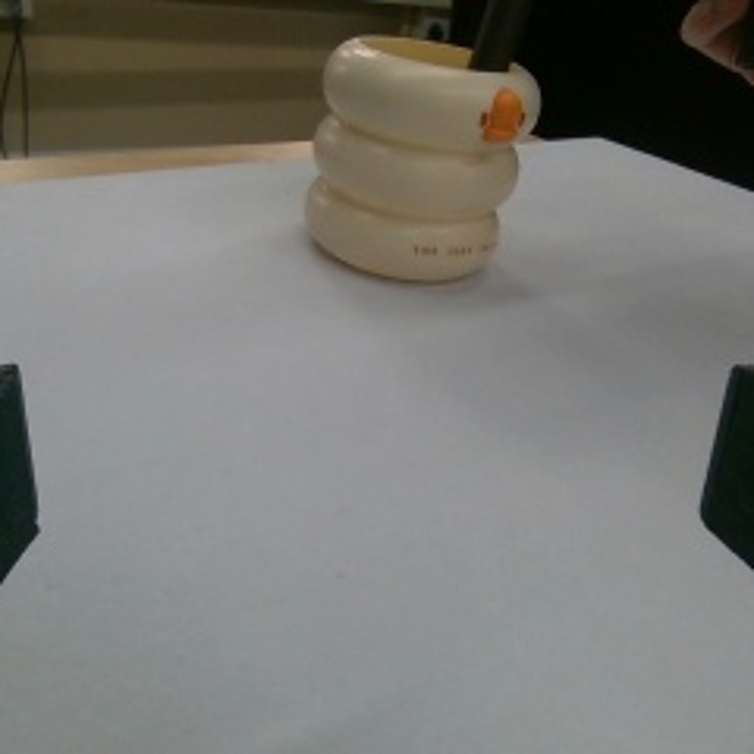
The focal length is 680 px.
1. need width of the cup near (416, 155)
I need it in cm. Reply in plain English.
The cup near (416, 155) has a width of 9.8 centimetres.
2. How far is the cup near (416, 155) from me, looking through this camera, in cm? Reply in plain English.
The cup near (416, 155) is at a depth of 30.0 centimetres.
